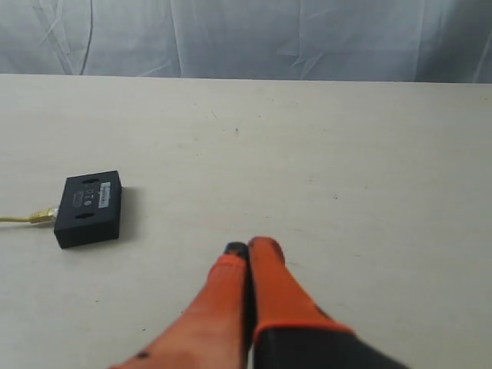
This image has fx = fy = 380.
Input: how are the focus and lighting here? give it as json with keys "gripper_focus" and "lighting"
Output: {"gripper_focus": "blurry", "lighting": "soft and fairly even"}
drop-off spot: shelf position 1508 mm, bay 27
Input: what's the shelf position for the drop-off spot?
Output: 1508 mm
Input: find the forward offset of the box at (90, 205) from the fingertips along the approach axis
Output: 240 mm.
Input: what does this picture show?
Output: a small black box with a yellowish cable plugged into it sits on a pale tabletop, with orange and black gripper fingers in the foreground and greyish sheeting behind.
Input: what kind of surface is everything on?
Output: a pale, plain tabletop
